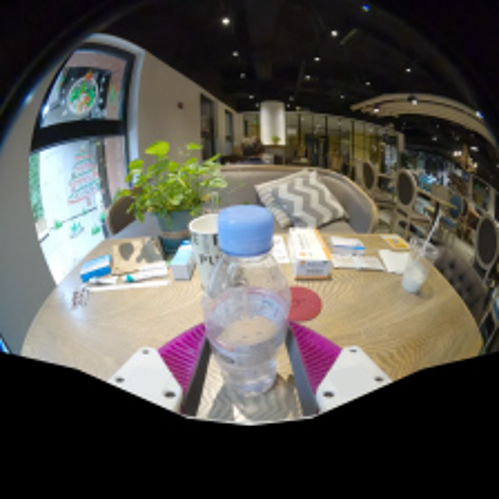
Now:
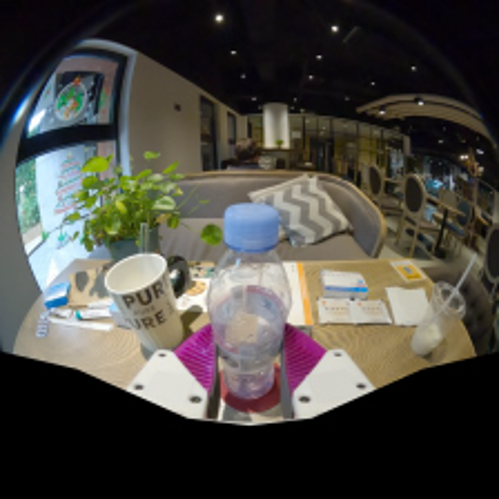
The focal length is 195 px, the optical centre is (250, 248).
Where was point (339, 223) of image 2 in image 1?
[337, 212]
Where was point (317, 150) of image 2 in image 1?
[312, 146]
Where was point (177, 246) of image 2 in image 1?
hidden
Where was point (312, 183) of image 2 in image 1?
[312, 177]
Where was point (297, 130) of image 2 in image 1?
[292, 127]
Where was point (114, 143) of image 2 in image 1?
[123, 138]
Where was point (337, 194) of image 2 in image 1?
[334, 187]
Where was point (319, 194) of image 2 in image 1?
[319, 187]
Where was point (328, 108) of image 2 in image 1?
[323, 105]
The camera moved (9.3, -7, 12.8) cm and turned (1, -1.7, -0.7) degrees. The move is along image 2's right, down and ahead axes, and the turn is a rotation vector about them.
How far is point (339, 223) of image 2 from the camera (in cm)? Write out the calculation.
Match in image 1: (337, 212)
Lens distortion: too large to triangulate
Estimated depth ≈ 104.6 cm
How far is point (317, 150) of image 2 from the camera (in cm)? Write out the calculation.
Match in image 1: (312, 146)
Lens distortion: too large to triangulate
Estimated depth ≈ 497.5 cm
